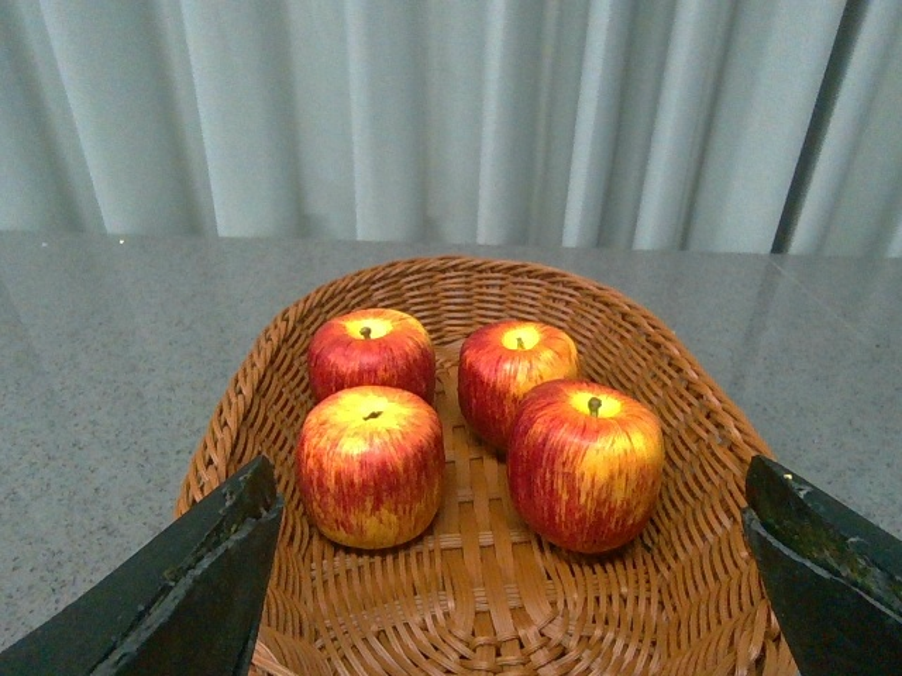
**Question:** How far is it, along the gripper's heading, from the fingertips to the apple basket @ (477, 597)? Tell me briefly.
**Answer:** 2.9 inches forward.

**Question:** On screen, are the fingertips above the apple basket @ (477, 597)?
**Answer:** Yes.

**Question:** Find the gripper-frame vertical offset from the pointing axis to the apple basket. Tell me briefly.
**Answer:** 5.6 inches down relative to the gripper axis.

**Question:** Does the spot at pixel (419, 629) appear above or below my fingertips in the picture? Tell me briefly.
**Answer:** The spot at pixel (419, 629) appears below the fingertips in the picture.

